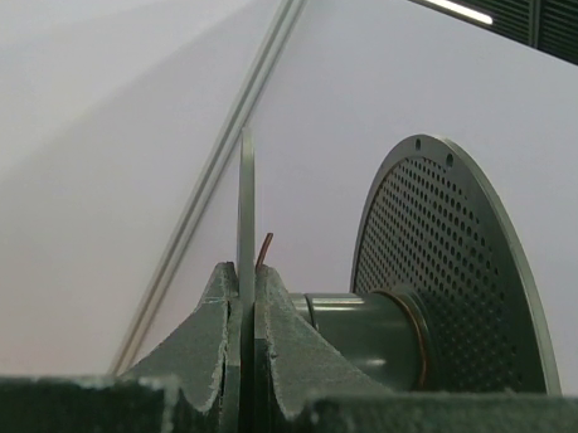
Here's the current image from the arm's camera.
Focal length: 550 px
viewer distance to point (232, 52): 87.8cm
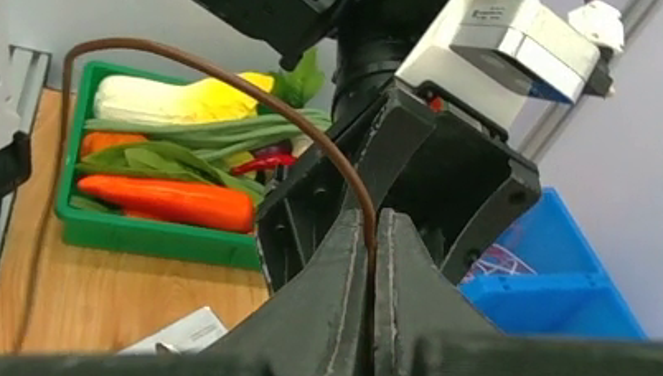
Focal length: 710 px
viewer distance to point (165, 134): 79.0cm
